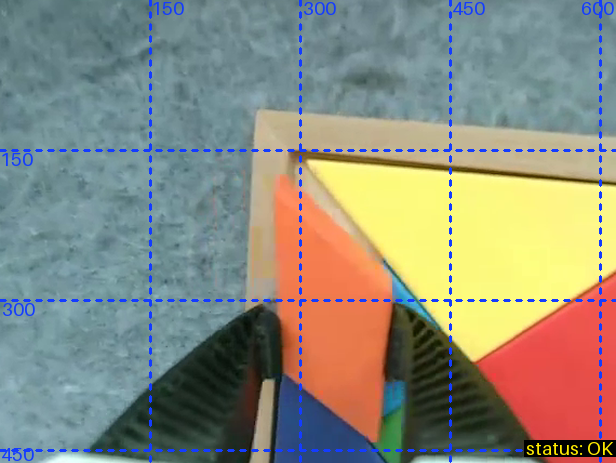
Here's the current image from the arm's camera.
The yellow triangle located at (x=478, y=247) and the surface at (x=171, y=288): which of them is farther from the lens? surface at (x=171, y=288)
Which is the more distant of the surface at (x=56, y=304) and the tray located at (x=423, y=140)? surface at (x=56, y=304)
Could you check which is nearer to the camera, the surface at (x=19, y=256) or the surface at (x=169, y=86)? surface at (x=169, y=86)
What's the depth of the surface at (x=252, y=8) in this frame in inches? 5.2
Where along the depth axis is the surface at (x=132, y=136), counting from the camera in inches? 5.7
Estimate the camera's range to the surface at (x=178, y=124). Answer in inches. 5.6
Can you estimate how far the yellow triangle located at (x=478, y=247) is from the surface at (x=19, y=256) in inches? 5.6
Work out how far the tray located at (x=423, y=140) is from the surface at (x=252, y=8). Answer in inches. 2.3
